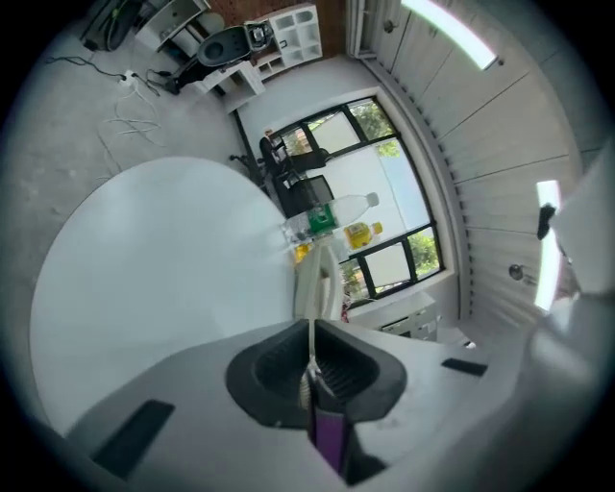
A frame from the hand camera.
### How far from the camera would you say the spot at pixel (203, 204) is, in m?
roughly 0.137m

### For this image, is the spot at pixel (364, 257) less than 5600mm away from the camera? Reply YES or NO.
YES

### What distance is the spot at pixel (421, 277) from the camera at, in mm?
roughly 2289mm

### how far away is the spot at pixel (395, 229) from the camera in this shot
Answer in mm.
roughly 2305mm

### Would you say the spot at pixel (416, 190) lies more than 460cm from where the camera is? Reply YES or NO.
NO

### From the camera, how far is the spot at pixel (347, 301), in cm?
roughly 238.4cm

